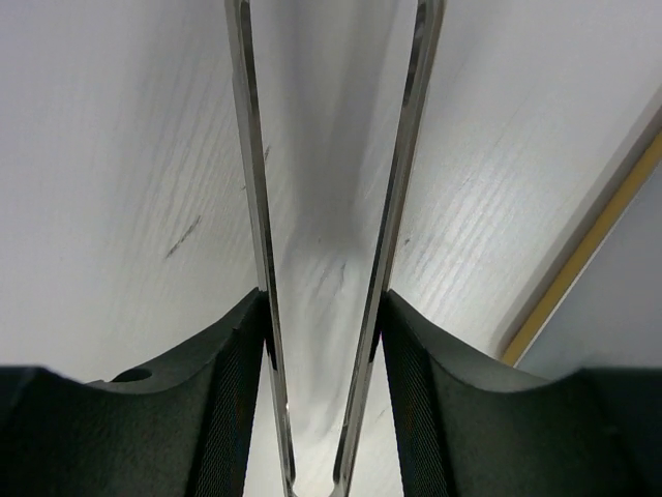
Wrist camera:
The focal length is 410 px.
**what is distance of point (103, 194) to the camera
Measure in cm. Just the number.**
15.3

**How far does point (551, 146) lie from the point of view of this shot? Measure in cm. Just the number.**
14.6

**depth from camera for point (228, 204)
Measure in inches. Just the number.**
6.1

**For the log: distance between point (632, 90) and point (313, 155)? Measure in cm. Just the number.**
11.2

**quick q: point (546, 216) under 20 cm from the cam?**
yes

